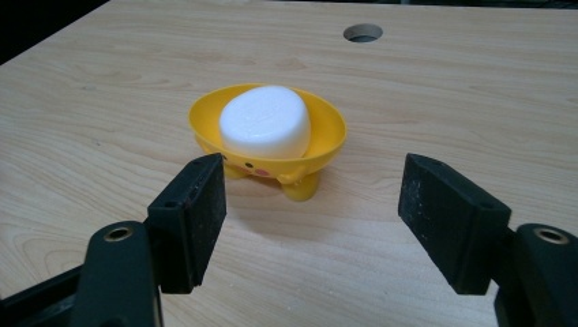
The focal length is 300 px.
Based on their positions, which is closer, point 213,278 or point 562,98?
point 213,278

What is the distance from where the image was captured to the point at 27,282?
22.1 centimetres

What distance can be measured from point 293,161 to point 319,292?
0.084 m

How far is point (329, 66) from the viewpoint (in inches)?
13.55

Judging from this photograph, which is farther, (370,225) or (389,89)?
(389,89)

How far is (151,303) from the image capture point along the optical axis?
49 millimetres

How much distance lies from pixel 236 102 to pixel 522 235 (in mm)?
190

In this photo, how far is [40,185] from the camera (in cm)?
28.6

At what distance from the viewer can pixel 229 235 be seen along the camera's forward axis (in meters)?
0.221

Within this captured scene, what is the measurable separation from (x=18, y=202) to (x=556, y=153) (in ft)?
1.525

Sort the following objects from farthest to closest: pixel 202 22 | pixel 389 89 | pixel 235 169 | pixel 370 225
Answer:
pixel 202 22, pixel 389 89, pixel 235 169, pixel 370 225

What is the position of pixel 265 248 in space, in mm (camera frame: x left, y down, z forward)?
(17, 61, 210)

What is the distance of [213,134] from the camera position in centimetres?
23.3

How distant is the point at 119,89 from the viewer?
1.245 ft

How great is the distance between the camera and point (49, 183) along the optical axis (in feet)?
0.942

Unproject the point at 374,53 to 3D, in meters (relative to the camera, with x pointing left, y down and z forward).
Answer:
(-0.101, -0.129, 0.347)

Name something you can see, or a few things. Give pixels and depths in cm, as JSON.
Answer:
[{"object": "yellow footed dish", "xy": [321, 141], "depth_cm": 21.7}]

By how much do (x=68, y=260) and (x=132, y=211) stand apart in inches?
2.21
